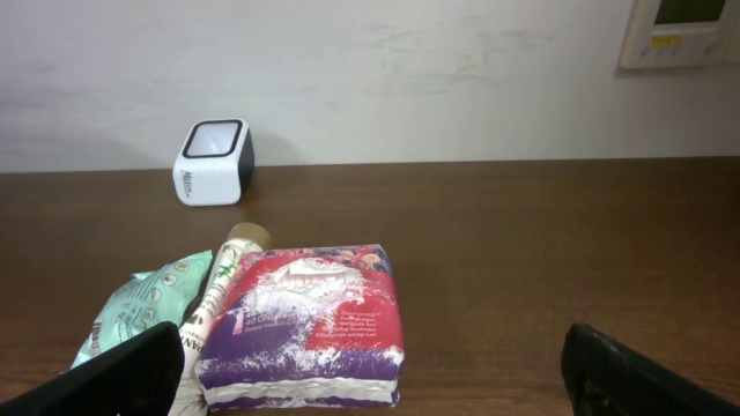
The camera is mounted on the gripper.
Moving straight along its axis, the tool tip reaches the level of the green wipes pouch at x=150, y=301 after 0.164 meters.
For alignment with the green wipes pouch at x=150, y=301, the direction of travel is left.
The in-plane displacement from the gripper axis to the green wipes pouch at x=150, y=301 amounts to 0.172 meters to the left and 0.119 meters down.
